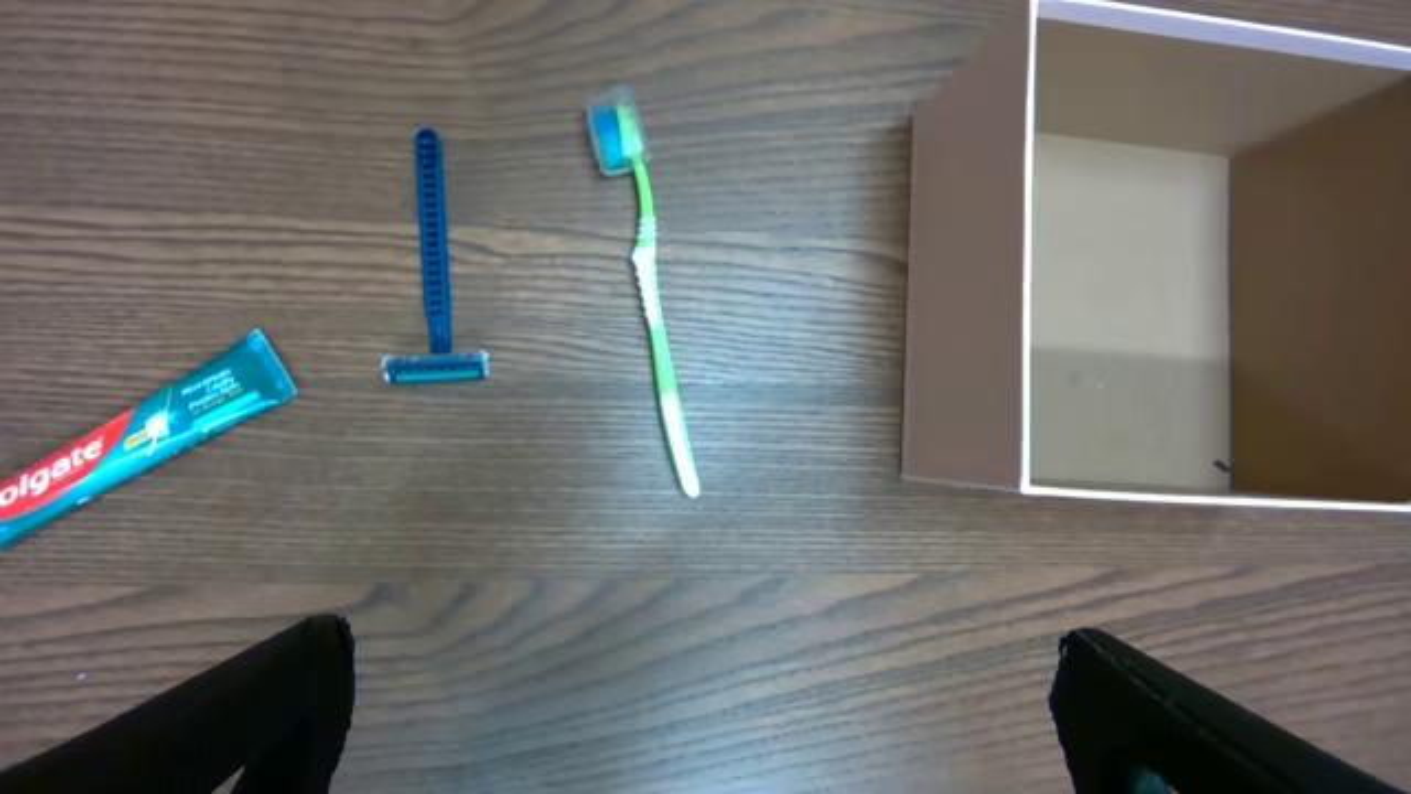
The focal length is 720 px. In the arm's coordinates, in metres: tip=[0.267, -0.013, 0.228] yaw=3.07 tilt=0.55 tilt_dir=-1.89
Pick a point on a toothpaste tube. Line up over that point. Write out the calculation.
Toothpaste tube: pixel (153, 431)
Going straight down, the gripper lands at: (624, 512)
Error right in the picture ≈ -0.194 m
Error up in the picture ≈ 0.033 m
Picture right, in the arm's axes = (cos(yaw), sin(yaw)) = (cos(3.07), sin(3.07)) = (-0.997, 0.072)
Picture up, in the arm's axes = (-sin(yaw), cos(yaw)) = (-0.072, -0.997)
Move = error right * picture right + error up * picture up = -0.194 * (-0.997, 0.072) + 0.033 * (-0.072, -0.997) = (0.191, -0.047) m
New position = tip + move = (0.267, -0.013) + (0.191, -0.047) = (0.458, -0.060) m
Distance to move = sqrt(0.191^2 + (-0.047)^2) = 0.197 m
Already lined up (within 0.02 m)? 0.197 >= 0.02, so no
